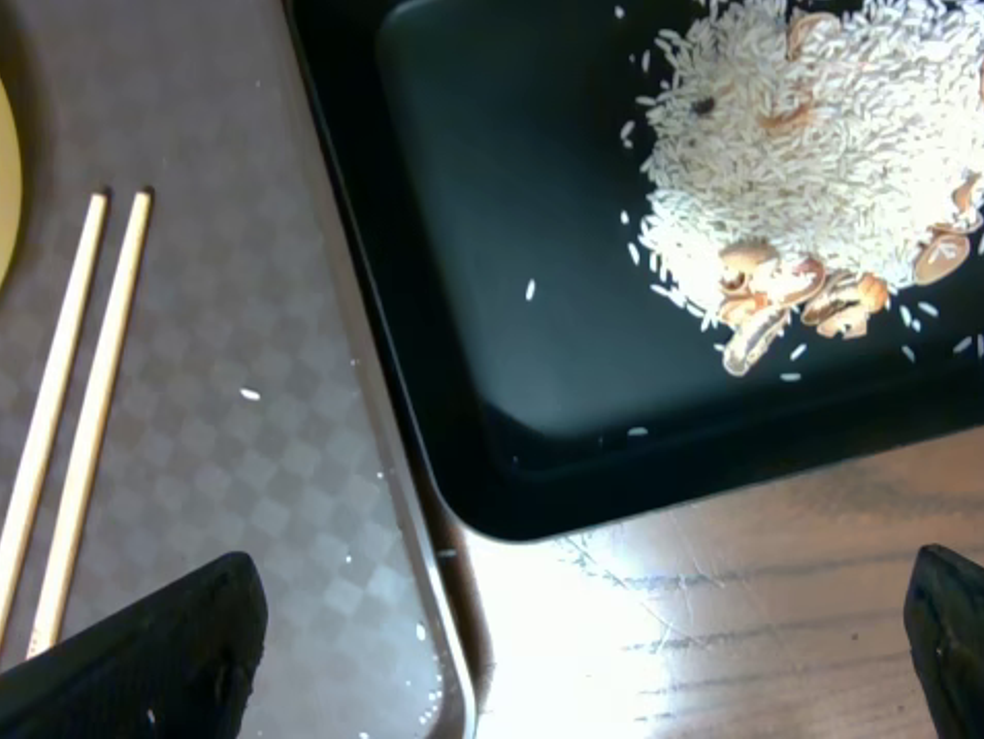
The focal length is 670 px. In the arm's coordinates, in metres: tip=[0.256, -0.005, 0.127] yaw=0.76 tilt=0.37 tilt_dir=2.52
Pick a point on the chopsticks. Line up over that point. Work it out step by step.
Chopsticks: pixel (46, 424)
Going straight down, the gripper lands at: (601, 441)
Error right in the picture ≈ -0.207 m
Error up in the picture ≈ 0.002 m
Picture right, in the arm's axes = (cos(yaw), sin(yaw)) = (cos(0.76), sin(0.76)) = (0.725, 0.689)
Picture up, in the arm's axes = (-sin(yaw), cos(yaw)) = (-0.689, 0.725)
Move = error right × picture right + error up × picture up = -0.207 × (0.725, 0.689) + 0.002 × (-0.689, 0.725) = (-0.151, -0.141) m
New position = tip + move = (0.256, -0.005) + (-0.151, -0.141) = (0.105, -0.146) m
Distance to move = √((-0.151)² + (-0.141)²) = 0.207 m
Lined up already (within 0.02 m)? 0.207 ≥ 0.02, so no
